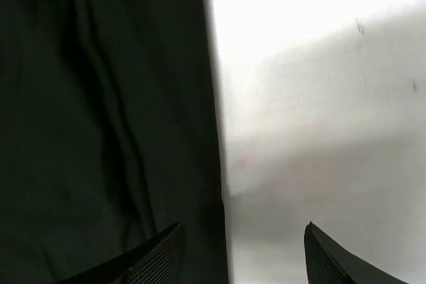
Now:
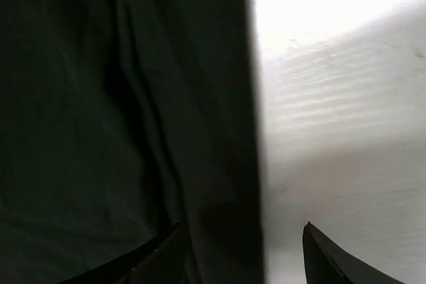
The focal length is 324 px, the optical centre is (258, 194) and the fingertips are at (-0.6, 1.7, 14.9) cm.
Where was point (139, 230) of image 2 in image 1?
[99, 207]
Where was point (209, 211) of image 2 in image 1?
[174, 189]
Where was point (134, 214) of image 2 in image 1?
[94, 190]
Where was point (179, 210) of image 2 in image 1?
[141, 186]
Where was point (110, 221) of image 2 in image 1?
[69, 198]
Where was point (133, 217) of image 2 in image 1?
[93, 194]
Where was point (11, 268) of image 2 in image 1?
out of view
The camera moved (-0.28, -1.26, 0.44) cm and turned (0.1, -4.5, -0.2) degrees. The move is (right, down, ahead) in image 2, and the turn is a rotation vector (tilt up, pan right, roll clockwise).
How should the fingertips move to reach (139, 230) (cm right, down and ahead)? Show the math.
Match in image 1: (99, 207)
Lens distortion: small
Corrected for the turn = (99, 207) rotated by (-0.1, 4.5, 0.2) degrees = (129, 207)
Disparity in y = 207 − 230 = -23 px
Pixels from centre = 207 − 194 = 13 px
Depth = (focal length × move down − pixels from centre × move ahead) ÷ disparity = (324 × (-1.26) − 13 × 0.44) ÷ (-23) = (-408.24 − 5.72) ÷ (-23) = -413.96 ÷ (-23) = 18.0 cm
Right of the camera = (x − centre x) × depth ÷ focal length = (139 − 258) × 18.0 ÷ 324 = -6.6 cm
Down from the camera = (y − centre y) × depth ÷ focal length = (230 − 194) × 18.0 ÷ 324 = 2.0 cm
From the fingertips = (right, down, depth) − fingertips = (-6.6, 2.0, 18.0) − (-0.6, 1.7, 14.9) = (-6.0, 0.3, 3.1) cm
Is that point where the fingertips would close? no
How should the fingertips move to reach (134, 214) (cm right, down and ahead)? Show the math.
Match in image 1: (94, 190)
Lens distortion: small
Corrected for the turn = (94, 190) rotated by (-0.1, 4.5, 0.2) degrees = (125, 190)
Disparity in y = 190 − 214 = -24 px
Pixels from centre = 190 − 194 = -4 px
Depth = (focal length × move down − pixels from centre × move ahead) ÷ disparity = (324 × (-1.26) − (-4) × 0.44) ÷ (-24) = (-408.24 − (-1.76)) ÷ (-24) = -406.48 ÷ (-24) = 16.9 cm
Right of the camera = (x − centre x) × depth ÷ focal length = (134 − 258) × 16.9 ÷ 324 = -6.5 cm
Down from the camera = (y − centre y) × depth ÷ focal length = (214 − 194) × 16.9 ÷ 324 = 1.0 cm
From the fingertips = (right, down, depth) − fingertips = (-6.5, 1.0, 16.9) − (-0.6, 1.7, 14.9) = (-5.9, -0.7, 2.0) cm
Is that point where the fingertips would close? no
